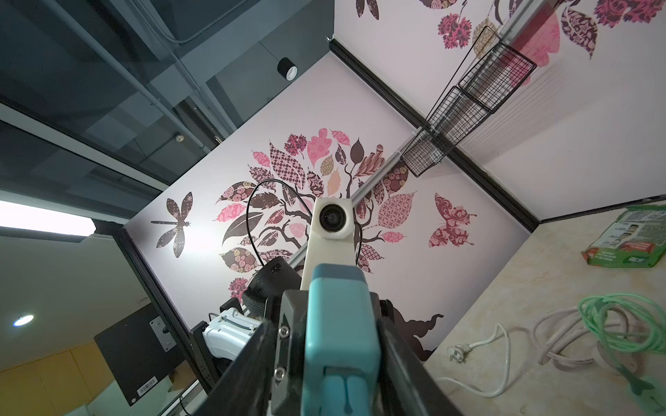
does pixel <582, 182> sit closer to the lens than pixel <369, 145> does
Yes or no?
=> yes
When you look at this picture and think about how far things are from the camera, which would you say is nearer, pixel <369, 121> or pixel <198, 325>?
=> pixel <198, 325>
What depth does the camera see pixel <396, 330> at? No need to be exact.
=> 8 centimetres
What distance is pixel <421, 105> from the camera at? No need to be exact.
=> 81 centimetres
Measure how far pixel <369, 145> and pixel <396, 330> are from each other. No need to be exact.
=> 82 centimetres
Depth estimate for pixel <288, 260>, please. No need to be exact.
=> 74 centimetres
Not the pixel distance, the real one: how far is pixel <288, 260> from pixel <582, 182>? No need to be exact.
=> 80 centimetres
